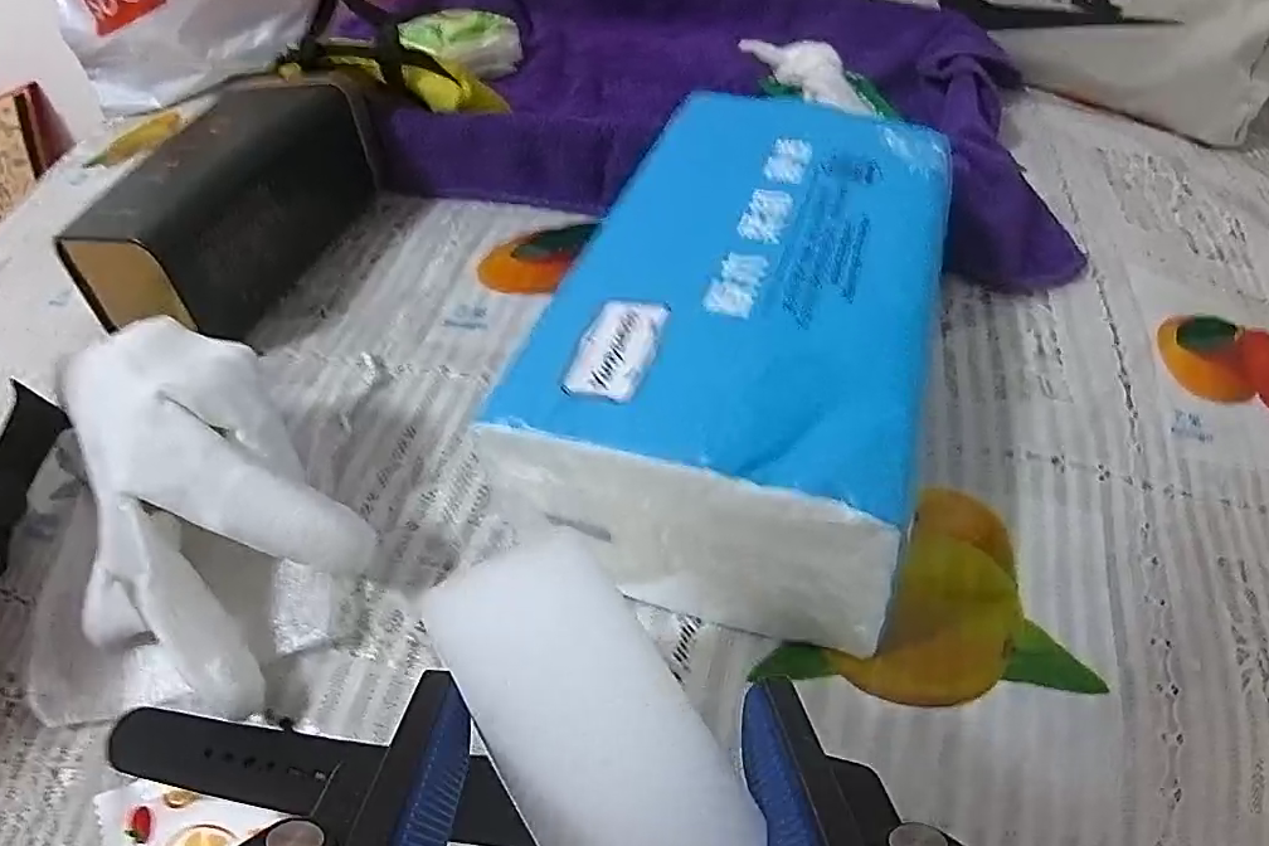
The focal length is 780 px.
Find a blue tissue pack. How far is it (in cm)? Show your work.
Position in the image: (743, 321)
Edge pixels: (537, 318), (926, 401)
Size in the image = √((926 − 537)² + (401 − 318)²) = 398 px
Physical size ≈ 8.5 cm
Distance = focal length × physical size ÷ size in the image = 780 × 8.5 ÷ 398 = 16.7 cm
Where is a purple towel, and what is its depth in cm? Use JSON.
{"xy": [655, 69], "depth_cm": 36.7}
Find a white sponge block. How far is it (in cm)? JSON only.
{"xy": [604, 774], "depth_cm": 10.4}
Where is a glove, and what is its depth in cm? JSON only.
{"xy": [189, 447], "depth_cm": 17.2}
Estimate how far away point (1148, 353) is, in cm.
22.0
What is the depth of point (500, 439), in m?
0.16
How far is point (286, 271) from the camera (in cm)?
28.0
